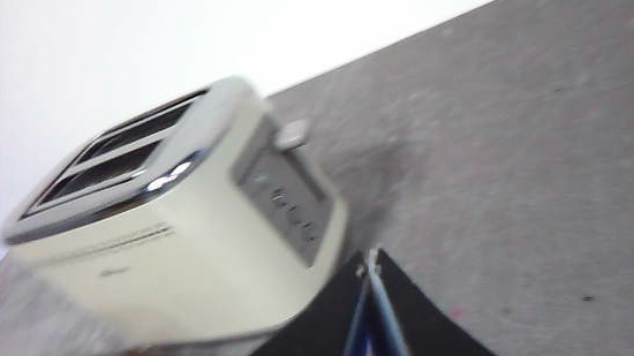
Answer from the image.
gripper lateral delta to the toaster near (178, 222) (centimetres; count right as positive): -13.2
the toaster near (178, 222) approach depth from the gripper tips (centimetres): 21.4
